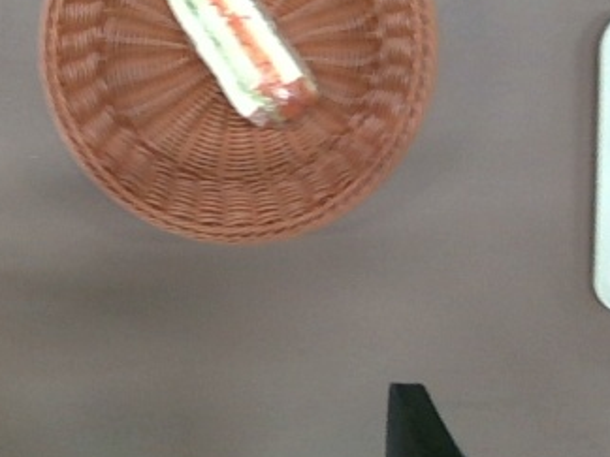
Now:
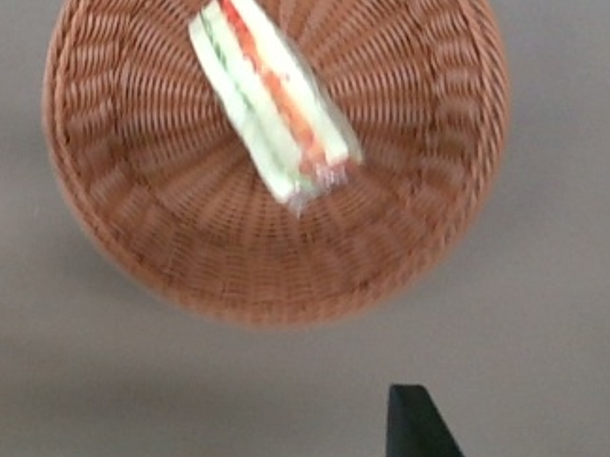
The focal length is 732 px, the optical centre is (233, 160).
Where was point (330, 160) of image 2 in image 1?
[285, 81]
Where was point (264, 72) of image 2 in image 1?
[228, 15]
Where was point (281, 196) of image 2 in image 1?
[246, 116]
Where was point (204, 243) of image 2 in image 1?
[183, 176]
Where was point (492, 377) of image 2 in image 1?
[440, 288]
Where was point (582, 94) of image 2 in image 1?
[503, 35]
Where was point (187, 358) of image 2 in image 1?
[172, 284]
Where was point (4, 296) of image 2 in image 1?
[7, 234]
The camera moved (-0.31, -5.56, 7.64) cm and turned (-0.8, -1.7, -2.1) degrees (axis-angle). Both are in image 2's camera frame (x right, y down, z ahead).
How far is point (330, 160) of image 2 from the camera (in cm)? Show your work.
In image 1: (285, 81)
Lens distortion: small
Without the rotation = (285, 81) rotated by (0.8, 1.7, 2.1) degrees = (310, 73)
Parallax in y = 73 - 160 = -87 px
Pixels from centre = 73 - 160 = -87 px
Depth = (focal length * move down - pixels from centre * move ahead) / parallax = (732 * (-5.56) - (-87) * 7.64) / (-87) = (-4069.92 - (-664.68)) / (-87) = -3405.24 / (-87) = 39.1 cm
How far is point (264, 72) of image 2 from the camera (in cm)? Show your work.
In image 1: (228, 15)
Lens distortion: small
Without the rotation = (228, 15) rotated by (0.8, 1.7, 2.1) degrees = (255, 5)
Parallax in y = 5 - 72 = -67 px
Pixels from centre = 5 - 160 = -155 px
Depth = (focal length * move down - pixels from centre * move ahead) / parallax = (732 * (-5.56) - (-155) * 7.64) / (-67) = (-4069.92 - (-1184.2)) / (-67) = -2885.72 / (-67) = 43.1 cm
